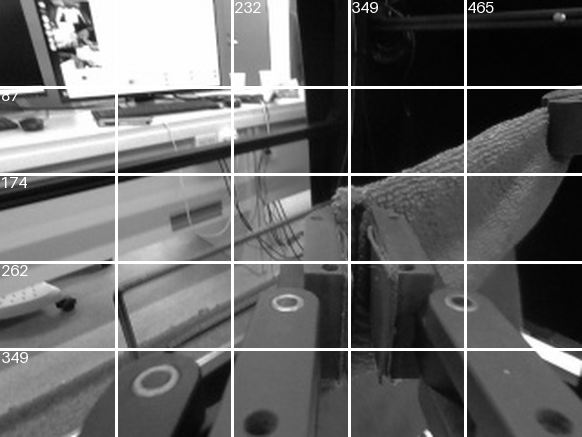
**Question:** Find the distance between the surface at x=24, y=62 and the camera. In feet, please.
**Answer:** 4.3ft

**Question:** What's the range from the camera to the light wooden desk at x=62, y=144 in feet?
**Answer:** 3.6ft

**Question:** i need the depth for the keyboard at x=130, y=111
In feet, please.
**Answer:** 4.4ft

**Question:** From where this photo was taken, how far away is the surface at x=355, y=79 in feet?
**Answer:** 4.3ft

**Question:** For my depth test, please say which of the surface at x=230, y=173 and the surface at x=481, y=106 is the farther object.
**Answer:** the surface at x=230, y=173

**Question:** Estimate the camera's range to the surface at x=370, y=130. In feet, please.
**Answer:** 4.6ft

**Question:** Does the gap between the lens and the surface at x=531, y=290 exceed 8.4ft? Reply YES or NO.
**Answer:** NO

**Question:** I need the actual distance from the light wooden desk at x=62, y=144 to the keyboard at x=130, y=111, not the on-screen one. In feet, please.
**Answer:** 1.0ft

